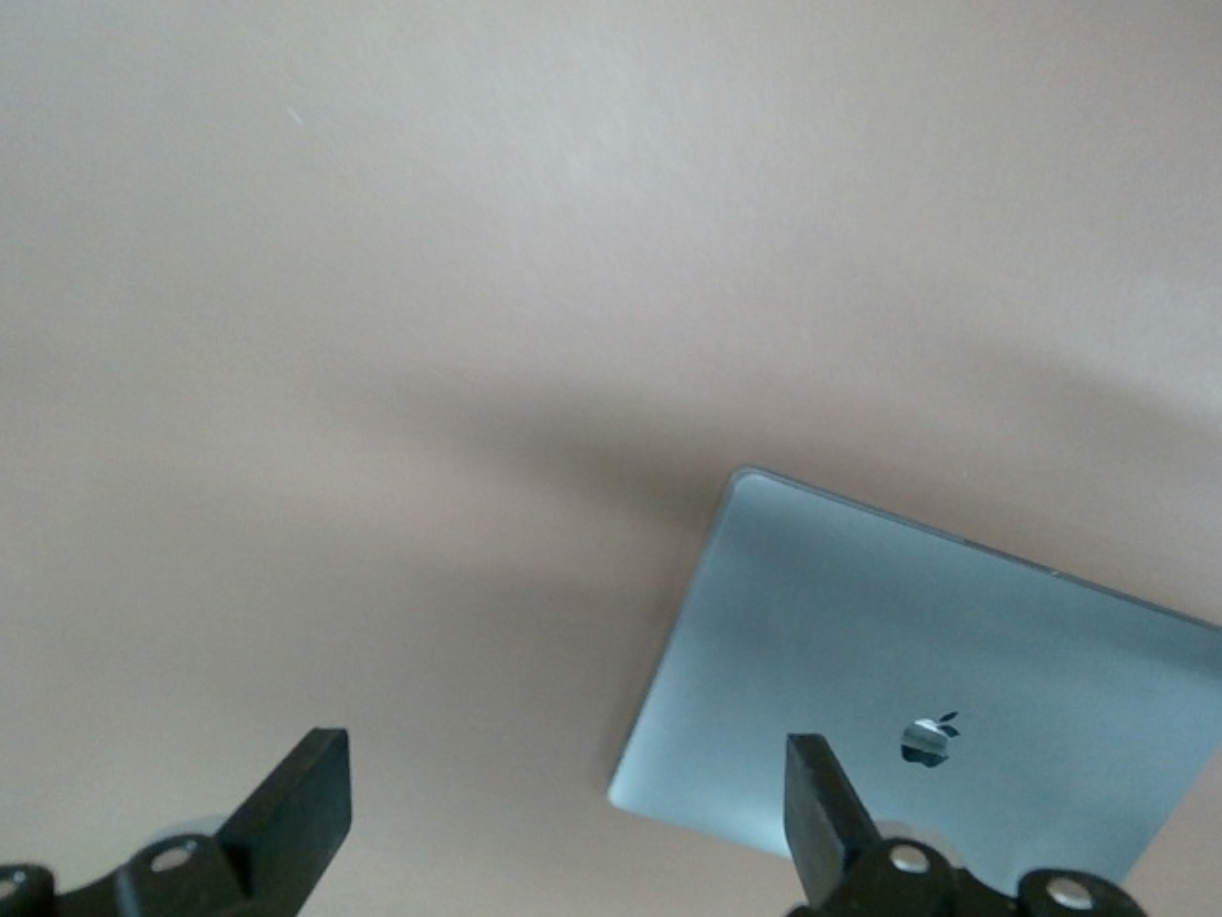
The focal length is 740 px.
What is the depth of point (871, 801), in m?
0.42
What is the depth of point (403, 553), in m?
0.39
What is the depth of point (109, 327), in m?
0.36
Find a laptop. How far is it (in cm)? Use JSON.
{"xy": [917, 698], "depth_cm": 40.1}
